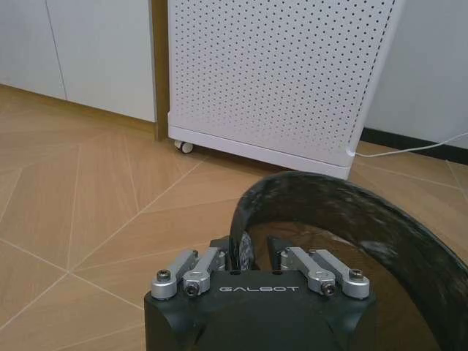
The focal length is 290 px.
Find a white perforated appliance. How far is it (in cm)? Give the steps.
Position in the image: (275, 77)
Endpoints: (170, 89), (374, 89)
Size in pixels = 374 − 170 = 204 px
Physical size ≈ 53.3 cm
Depth = focal length × physical size ÷ size in pixels = 290 × 53.3 ÷ 204 = 75.8 cm
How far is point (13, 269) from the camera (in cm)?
49.3
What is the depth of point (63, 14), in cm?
88.0
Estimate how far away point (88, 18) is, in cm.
85.3
